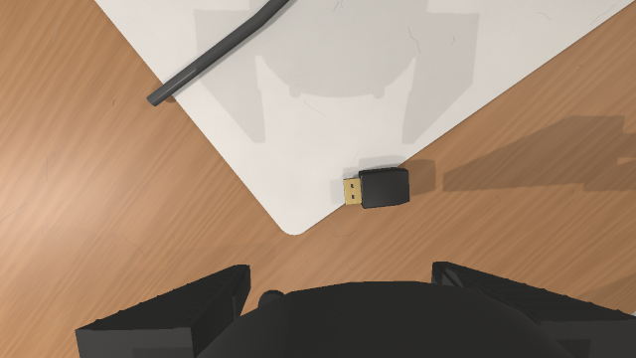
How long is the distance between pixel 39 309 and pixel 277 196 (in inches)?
6.83

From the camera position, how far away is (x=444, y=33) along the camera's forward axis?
0.135 metres

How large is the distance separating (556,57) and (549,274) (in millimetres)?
128

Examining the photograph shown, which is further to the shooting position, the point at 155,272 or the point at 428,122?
the point at 155,272

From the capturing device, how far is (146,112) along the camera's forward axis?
0.146 metres

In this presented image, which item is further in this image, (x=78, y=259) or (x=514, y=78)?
(x=78, y=259)

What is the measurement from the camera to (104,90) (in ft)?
0.471

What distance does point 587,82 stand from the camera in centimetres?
14.3

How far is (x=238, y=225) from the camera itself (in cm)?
15.9

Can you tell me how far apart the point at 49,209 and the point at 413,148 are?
0.705 ft

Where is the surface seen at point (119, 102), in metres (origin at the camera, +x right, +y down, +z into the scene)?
(-0.108, -0.041, 0.145)

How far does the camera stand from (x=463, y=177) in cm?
15.4

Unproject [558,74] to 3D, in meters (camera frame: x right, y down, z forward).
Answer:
(0.129, -0.056, 0.142)

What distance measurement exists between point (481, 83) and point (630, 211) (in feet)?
0.403

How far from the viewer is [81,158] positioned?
0.151m

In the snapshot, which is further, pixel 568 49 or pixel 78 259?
pixel 78 259

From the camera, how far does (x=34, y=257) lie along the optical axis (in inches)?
6.43

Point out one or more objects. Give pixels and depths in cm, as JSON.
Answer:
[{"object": "plug", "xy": [378, 188], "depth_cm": 14.2}]
